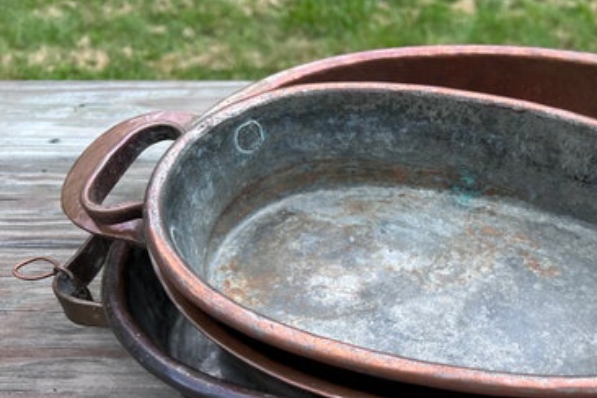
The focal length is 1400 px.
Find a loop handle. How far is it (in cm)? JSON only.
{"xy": [111, 170], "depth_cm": 63.9}
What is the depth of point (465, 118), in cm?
69.2
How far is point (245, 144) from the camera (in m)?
0.674
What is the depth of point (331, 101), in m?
0.690
